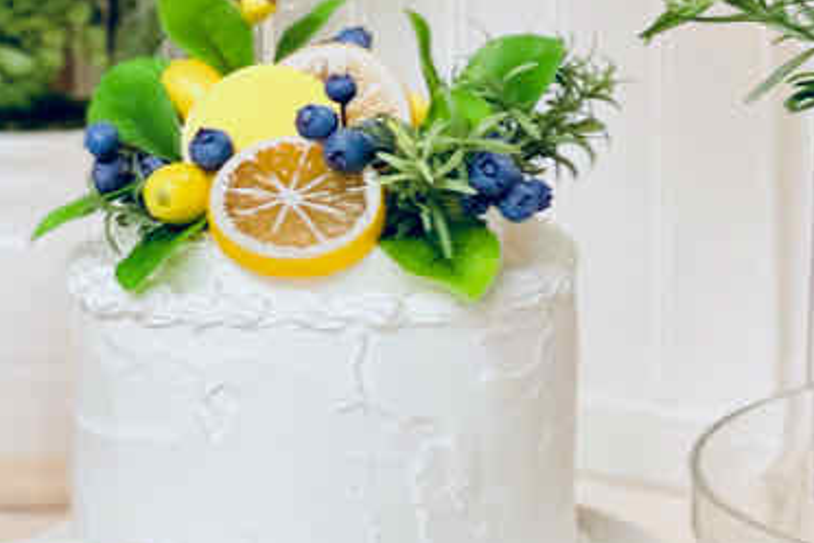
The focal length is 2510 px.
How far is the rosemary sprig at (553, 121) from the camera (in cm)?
94.6
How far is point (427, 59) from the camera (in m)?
0.944
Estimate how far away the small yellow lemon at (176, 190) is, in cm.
91.6
